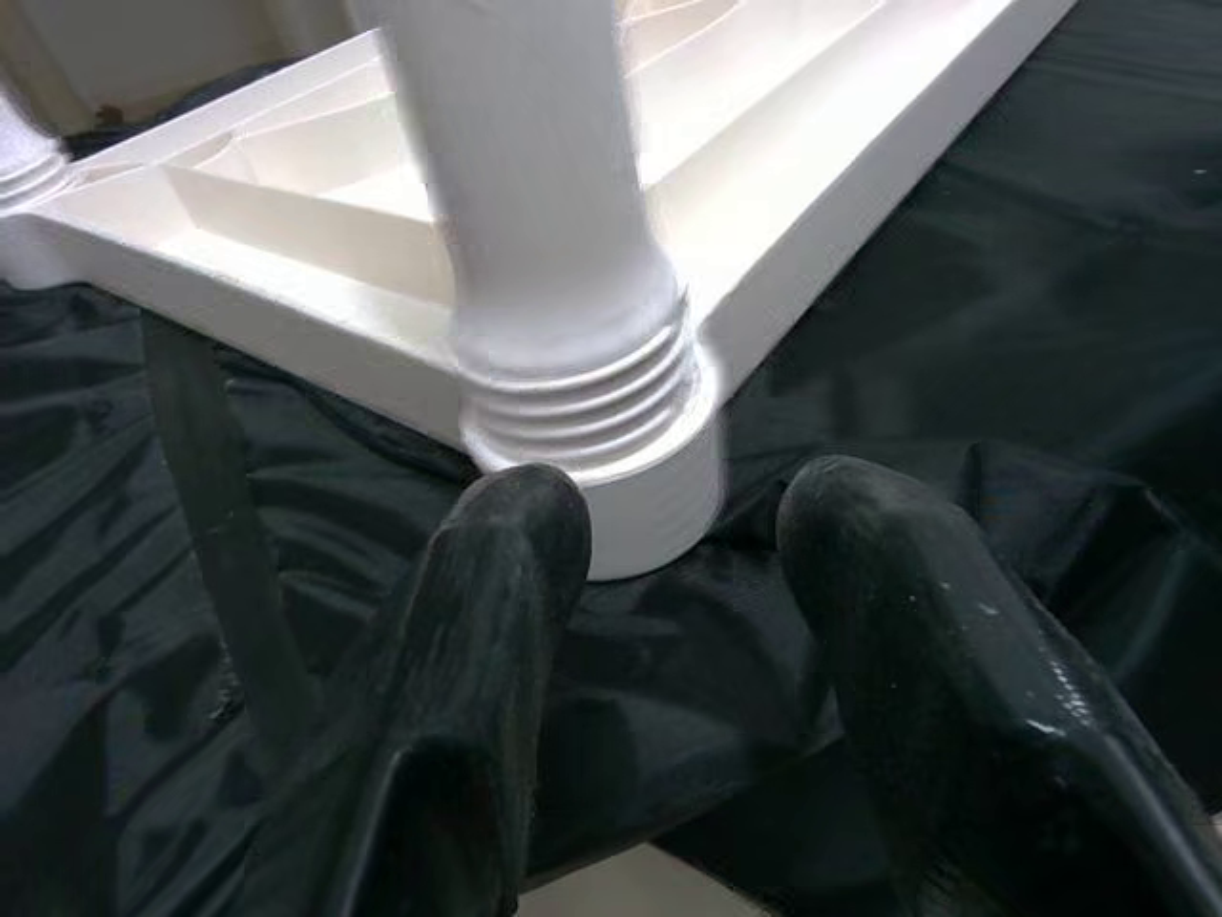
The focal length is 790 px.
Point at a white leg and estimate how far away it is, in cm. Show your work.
Location: (587, 373)
Edge pixels: (456, 298), (666, 256)
Size in pixels = √((666 - 456)² + (298 - 256)²) = 214 px
Physical size ≈ 3.3 cm
Distance = focal length × physical size / size in pixels = 790 × 3.3 / 214 = 12.2 cm
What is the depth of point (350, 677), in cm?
6.3
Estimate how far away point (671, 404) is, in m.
0.126
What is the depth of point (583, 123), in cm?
9.7
